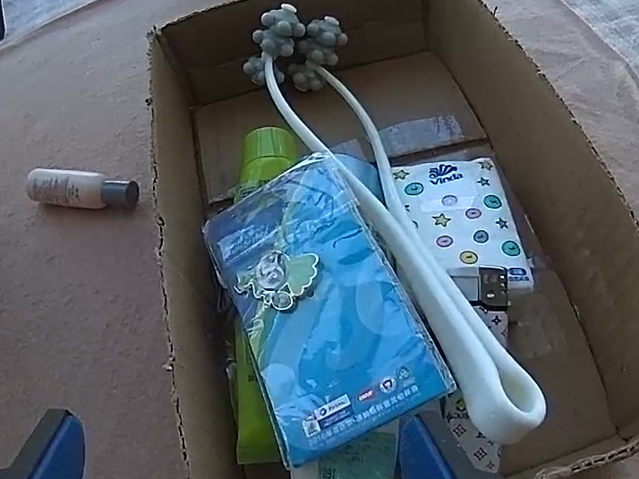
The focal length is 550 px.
From the camera's point of view, does the cardboard box seen at 433,66 need to move closer or farther to get to the blue packet?
closer
Please state how far the bottle seen at 60,188 has to travel left/right, up/down and forward/back, in directions relative to the camera, to get to the cardboard box seen at 433,66. In inches, please. Positive means right and down and forward.
[8.6, -2.9, -0.3]
Given a 0.99 inches finger opening, is the blue packet too wide? (yes/no)
Yes
Imagine someone sliding the bottle over to the blue packet. Right or left, in the image?
right
